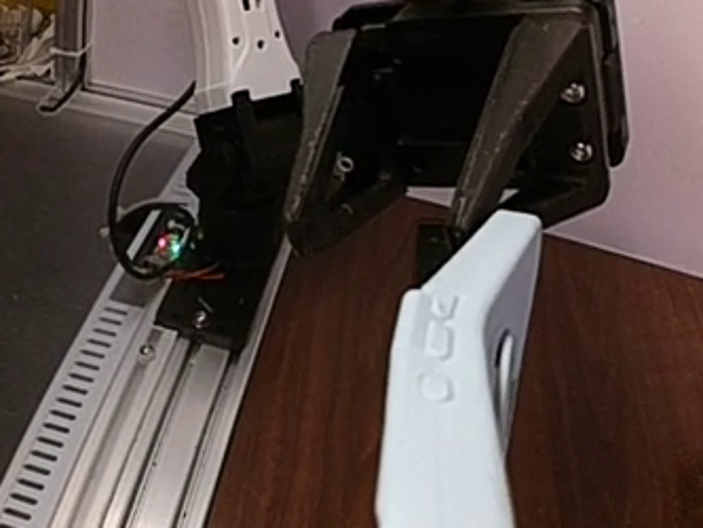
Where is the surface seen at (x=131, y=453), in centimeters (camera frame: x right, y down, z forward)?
(-14.0, 11.6, 42.7)

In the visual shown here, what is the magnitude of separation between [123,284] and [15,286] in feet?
0.28

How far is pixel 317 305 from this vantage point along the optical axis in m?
0.56

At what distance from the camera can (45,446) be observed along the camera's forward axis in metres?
0.41

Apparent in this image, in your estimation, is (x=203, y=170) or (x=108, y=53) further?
(x=108, y=53)

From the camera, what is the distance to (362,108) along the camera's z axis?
233mm

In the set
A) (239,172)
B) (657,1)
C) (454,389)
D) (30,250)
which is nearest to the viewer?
(454,389)

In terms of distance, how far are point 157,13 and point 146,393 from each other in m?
0.41

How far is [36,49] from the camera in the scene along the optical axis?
73.4 centimetres

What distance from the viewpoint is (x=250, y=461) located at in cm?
44.1

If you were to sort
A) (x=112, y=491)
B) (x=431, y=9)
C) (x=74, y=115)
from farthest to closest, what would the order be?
(x=74, y=115)
(x=112, y=491)
(x=431, y=9)

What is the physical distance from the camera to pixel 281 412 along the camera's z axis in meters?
0.48

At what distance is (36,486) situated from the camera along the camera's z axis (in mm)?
393

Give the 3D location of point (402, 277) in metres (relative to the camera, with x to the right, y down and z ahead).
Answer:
(0.043, 0.012, 0.610)

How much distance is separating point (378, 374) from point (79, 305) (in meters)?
0.23

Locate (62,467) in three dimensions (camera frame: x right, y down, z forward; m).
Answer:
(-0.181, 0.122, 0.408)

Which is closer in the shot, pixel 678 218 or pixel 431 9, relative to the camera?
pixel 431 9

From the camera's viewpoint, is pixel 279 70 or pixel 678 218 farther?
pixel 678 218

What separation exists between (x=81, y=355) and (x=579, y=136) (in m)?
0.38

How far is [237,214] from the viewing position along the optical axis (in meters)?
0.52

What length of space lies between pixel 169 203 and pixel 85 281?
12.0 centimetres

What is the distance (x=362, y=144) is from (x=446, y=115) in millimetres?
32

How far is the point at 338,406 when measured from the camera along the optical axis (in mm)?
490
